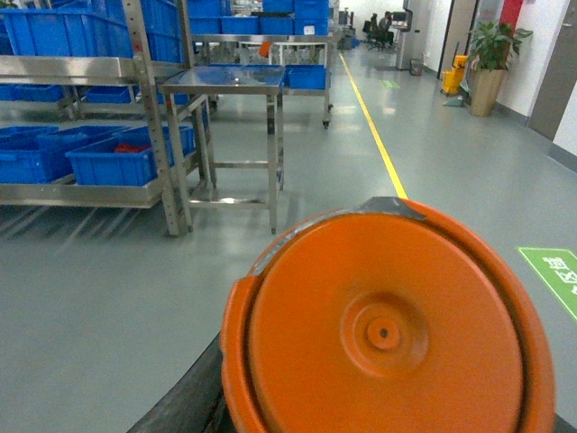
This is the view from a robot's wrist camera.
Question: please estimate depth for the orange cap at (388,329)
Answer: About 73 millimeters.

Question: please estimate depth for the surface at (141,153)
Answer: About 1659 millimeters.

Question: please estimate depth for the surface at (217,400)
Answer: About 73 millimeters.

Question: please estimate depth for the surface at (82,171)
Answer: About 1675 millimeters.

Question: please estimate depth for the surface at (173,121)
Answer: About 1693 millimeters.

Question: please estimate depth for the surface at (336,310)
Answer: About 76 millimeters.

